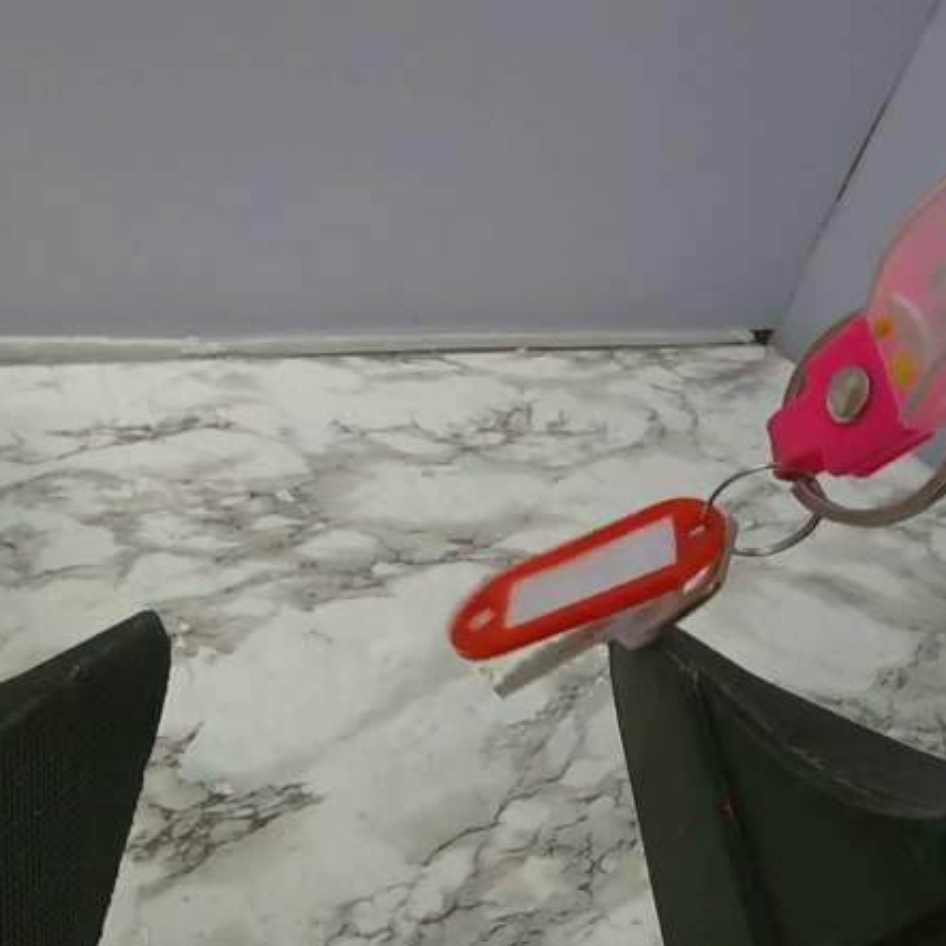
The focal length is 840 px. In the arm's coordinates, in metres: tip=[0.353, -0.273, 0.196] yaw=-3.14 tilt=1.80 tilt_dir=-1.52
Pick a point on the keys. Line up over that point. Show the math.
Keys: pixel (593, 583)
Where the gripper would land: below the image
Gap right in the image ≈ 0.026 m
Gap up in the image ≈ -0.013 m, ignoring height (the point only appears above the landing spot because of the viewpoint)
Image right, in the arm's axes = (cos(yaw), sin(yaw)) = (cos(-3.14), sin(-3.14)) = (-1.000, -0.002)
Image up, in the arm's axes = (-sin(yaw), cos(yaw)) = (0.002, -1.000)
Move = gap right × image right + gap up × image up = 0.026 × (-1.000, -0.002) + (-0.013) × (0.002, -1.000) = (-0.026, 0.013) m
Goal = tip + move = (0.353, -0.273) + (-0.026, 0.013) = (0.327, -0.260) m
Distance to move = √((-0.026)² + 0.013²) = 0.029 m
Lined up before moving (within 0.02 m)? 0.029 ≥ 0.02, so no
